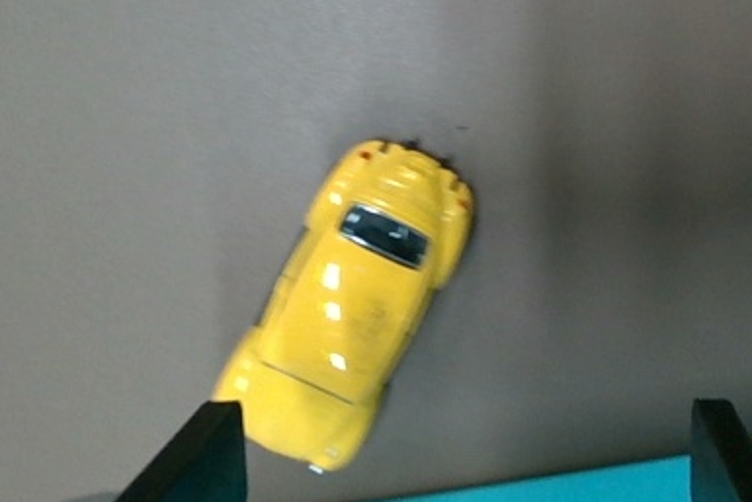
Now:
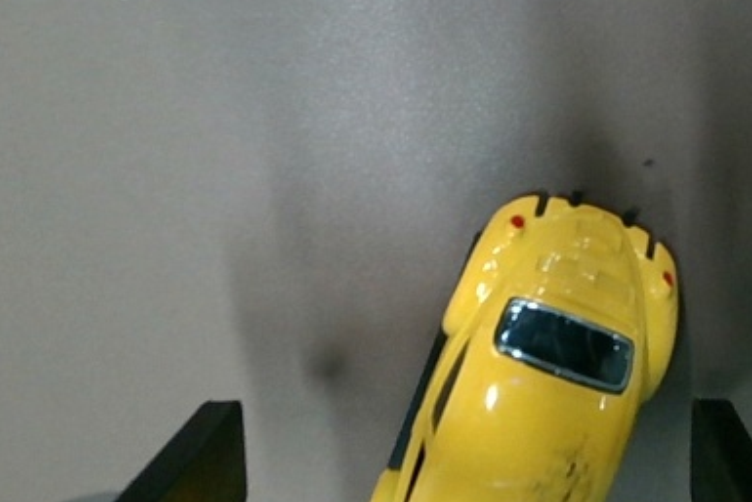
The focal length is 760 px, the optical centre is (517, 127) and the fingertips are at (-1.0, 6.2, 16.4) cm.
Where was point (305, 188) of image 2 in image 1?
[219, 120]
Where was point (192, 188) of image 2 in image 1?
[134, 110]
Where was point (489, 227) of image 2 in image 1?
[343, 157]
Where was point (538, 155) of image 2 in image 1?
[387, 113]
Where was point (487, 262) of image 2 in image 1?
[339, 180]
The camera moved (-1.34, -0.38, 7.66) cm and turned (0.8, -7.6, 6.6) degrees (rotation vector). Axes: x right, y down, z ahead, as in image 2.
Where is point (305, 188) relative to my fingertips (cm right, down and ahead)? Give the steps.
Match in image 1: (219, 120)
Lens distortion: small
With the camera's turn undone = (219, 120) rotated by (-0.8, 7.6, -6.6) degrees = (332, 158)
Disparity in y = 158 − 188 = -30 px
Pixels from centre = 158 − 127 = 31 px
Depth = (focal length × move down − pixels from centre × move ahead) ÷ disparity = (760 × (-0.38) − 31 × 7.66) ÷ (-30) = (-288.8 − 237.46) ÷ (-30) = -526.26 ÷ (-30) = 17.5 cm
Right of the camera = (x − centre x) × depth ÷ focal length = (305 − 517) × 17.5 ÷ 760 = -4.9 cm
Down from the camera = (y − centre y) × depth ÷ focal length = (188 − 127) × 17.5 ÷ 760 = 1.4 cm
From the fingertips = (right, down, depth) − fingertips = (-4.9, 1.4, 17.5) − (-1.0, 6.2, 16.4) = (-3.9, -4.8, 1.1) cm
Would the fingertips close on that exact spot? no
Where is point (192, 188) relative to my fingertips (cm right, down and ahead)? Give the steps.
Match in image 1: (134, 110)
Lens distortion: small
With the camera's turn undone = (134, 110) rotated by (-0.8, 7.6, -6.6) degrees = (254, 157)
Disparity in x = 254 − 192 = 62 px
Pixels from centre = 254 − 517 = -263 px
Depth = (focal length × move right − pixels from centre × move ahead) ÷ disparity = (760 × (-1.34) − (-263) × 7.66) ÷ 62 = (-1018.4 − (-2014.58)) ÷ 62 = 996.18 ÷ 62 = 16.1 cm
Right of the camera = (x − centre x) × depth ÷ focal length = (192 − 517) × 16.1 ÷ 760 = -6.9 cm
Down from the camera = (y − centre y) × depth ÷ focal length = (188 − 127) × 16.1 ÷ 760 = 1.3 cm
From the fingertips = (right, down, depth) − fingertips = (-6.9, 1.3, 16.1) − (-1.0, 6.2, 16.4) = (-5.9, -4.9, -0.3) cm
Would the fingertips close on that exact spot? no
